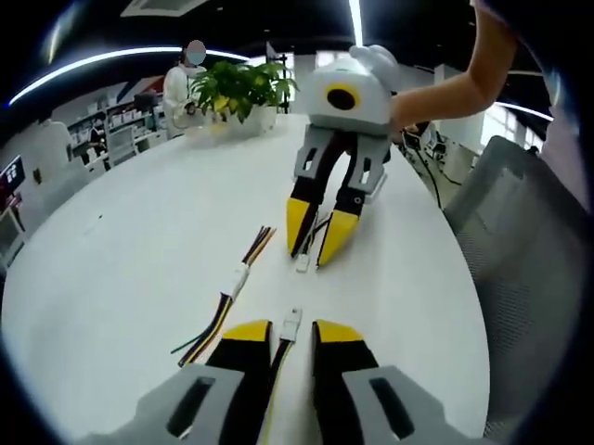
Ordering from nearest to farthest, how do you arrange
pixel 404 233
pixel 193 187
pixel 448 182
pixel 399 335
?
pixel 399 335 < pixel 404 233 < pixel 193 187 < pixel 448 182

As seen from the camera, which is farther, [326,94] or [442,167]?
[442,167]

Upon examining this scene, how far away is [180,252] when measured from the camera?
179 millimetres

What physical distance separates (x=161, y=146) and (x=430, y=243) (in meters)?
1.139

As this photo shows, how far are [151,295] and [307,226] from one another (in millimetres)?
155

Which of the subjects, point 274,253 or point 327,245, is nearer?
point 327,245

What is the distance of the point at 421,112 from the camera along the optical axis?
187mm

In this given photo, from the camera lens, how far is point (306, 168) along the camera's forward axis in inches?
6.86

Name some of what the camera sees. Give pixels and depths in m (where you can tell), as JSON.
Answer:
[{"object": "white table", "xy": [121, 269]}, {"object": "small white connector", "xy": [291, 323], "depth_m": 0.124}, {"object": "potted plant", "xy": [239, 88], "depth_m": 0.499}, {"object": "spare joined cable", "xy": [232, 297]}]

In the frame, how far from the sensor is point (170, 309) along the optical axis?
125mm

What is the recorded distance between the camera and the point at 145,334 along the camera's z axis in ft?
0.337

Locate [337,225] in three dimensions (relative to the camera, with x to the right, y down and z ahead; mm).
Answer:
(33, -4, 153)

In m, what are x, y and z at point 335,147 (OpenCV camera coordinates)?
(0.039, -0.081, 0.177)

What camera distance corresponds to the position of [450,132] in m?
2.531

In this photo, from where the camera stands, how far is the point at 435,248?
0.182 metres

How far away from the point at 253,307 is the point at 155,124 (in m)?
4.696

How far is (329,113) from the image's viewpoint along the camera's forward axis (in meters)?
0.145

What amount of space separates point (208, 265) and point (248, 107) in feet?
1.905
